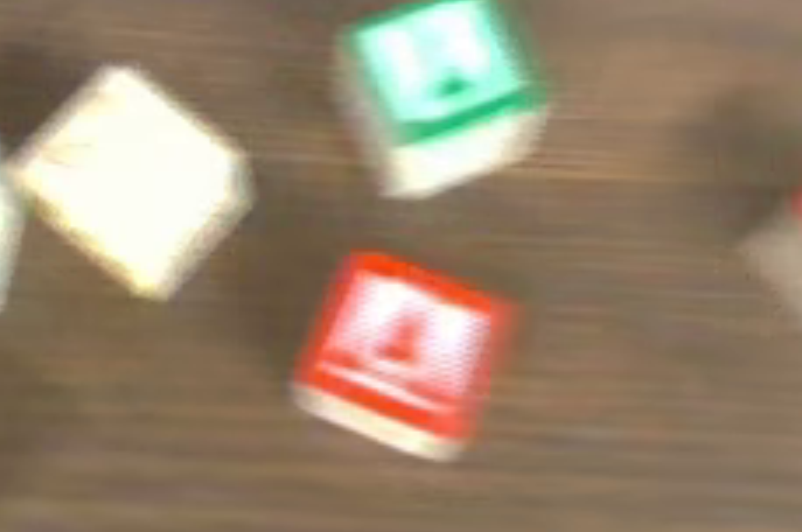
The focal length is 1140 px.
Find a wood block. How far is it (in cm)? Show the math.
Position in the image: (134, 176)
Edge pixels: (78, 243), (193, 112)
Apparent size = sqrt((193 - 78)**2 + (243 - 112)**2) = 174 px
True size ~ 3.5 cm
Distance from the camera = focal length * true size / apparent size = 1140 * 3.5 / 174 = 22.9 cm
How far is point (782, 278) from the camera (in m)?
0.27
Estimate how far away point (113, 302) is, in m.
0.25
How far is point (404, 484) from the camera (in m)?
0.25
